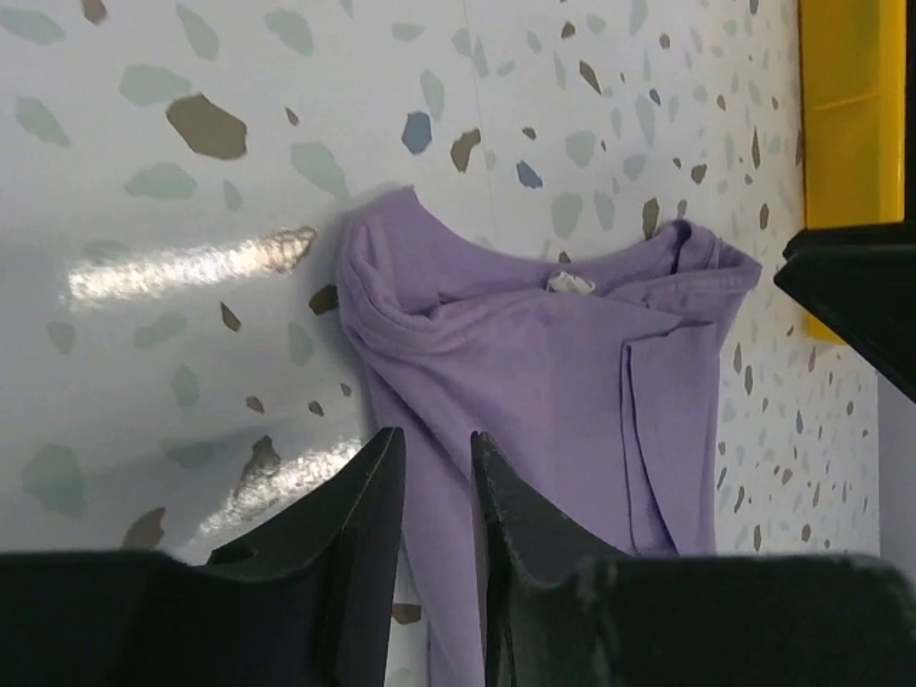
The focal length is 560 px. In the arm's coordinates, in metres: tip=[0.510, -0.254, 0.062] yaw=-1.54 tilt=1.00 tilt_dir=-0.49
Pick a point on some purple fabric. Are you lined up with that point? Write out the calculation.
Purple fabric: at (593, 387)
Spot straight below the gripper: (351, 418)
Gap right in the image ≈ 0.117 m
Gap up in the image ≈ 0.004 m
Image right, in the arm's axes = (cos(yaw), sin(yaw)) = (cos(-1.54), sin(-1.54)) = (0.031, -1.000)
Image up, in the arm's axes = (-sin(yaw), cos(yaw)) = (1.000, 0.031)
Move = gap right × image right + gap up × image up = 0.117 × (0.031, -1.000) + 0.004 × (1.000, 0.031) = (0.008, -0.117) m
New position = tip + move = (0.510, -0.254) + (0.008, -0.117) = (0.518, -0.371) m
Length of the move = √(0.008² + (-0.117)²) = 0.117 m
Lined up (within 0.02 m)? 0.117 ≥ 0.02, so no
